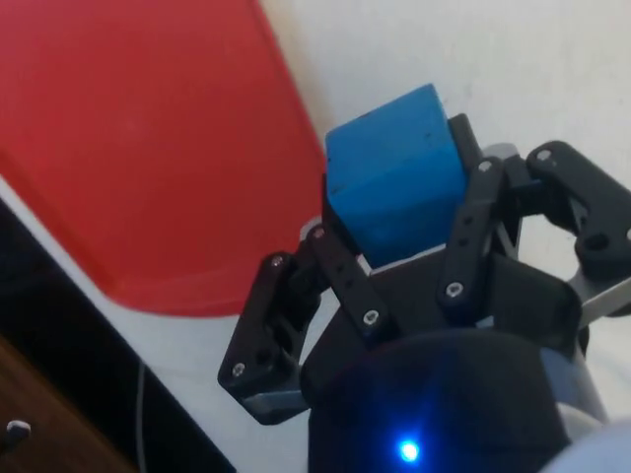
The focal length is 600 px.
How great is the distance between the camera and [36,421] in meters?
0.854

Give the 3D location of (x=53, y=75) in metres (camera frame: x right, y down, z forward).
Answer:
(-0.189, -0.124, 0.435)

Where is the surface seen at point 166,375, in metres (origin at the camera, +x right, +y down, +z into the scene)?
(-0.173, 0.147, 0.688)

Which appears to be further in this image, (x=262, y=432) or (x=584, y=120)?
(x=262, y=432)

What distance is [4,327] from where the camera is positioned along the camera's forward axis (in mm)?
871

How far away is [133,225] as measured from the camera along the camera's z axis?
528mm

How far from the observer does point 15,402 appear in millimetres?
830

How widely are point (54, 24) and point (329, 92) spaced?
7.52 inches

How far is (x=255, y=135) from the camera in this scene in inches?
17.74

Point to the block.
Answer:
[395,178]

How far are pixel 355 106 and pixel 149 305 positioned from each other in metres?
0.284

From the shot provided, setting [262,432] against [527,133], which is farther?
[262,432]

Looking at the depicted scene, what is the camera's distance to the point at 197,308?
55.7 centimetres

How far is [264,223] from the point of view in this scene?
1.672ft

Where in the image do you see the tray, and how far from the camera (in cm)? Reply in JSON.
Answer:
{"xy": [127, 149], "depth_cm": 47.3}

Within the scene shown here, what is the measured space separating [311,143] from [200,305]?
0.199 metres

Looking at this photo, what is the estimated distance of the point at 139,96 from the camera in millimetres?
438

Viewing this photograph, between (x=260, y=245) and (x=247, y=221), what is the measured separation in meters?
0.029

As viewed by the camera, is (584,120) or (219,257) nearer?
(584,120)
